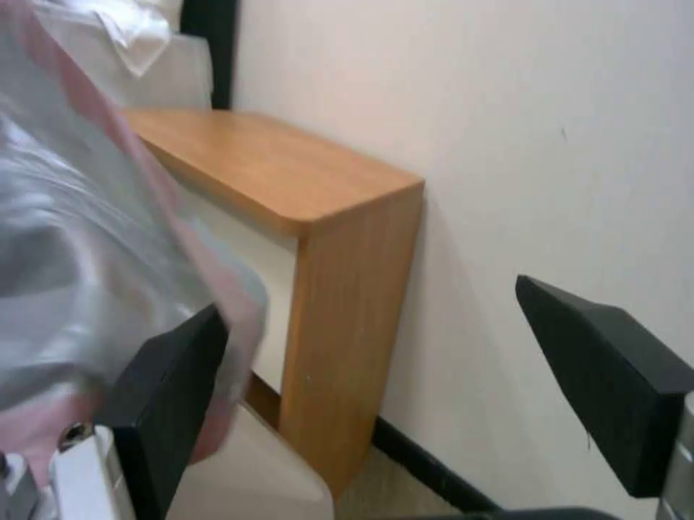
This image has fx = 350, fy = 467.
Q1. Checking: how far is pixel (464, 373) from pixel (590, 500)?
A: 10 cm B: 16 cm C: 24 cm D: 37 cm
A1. C

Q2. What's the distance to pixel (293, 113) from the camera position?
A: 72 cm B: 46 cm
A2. A

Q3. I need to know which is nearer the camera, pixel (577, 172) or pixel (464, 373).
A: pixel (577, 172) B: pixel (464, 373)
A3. A

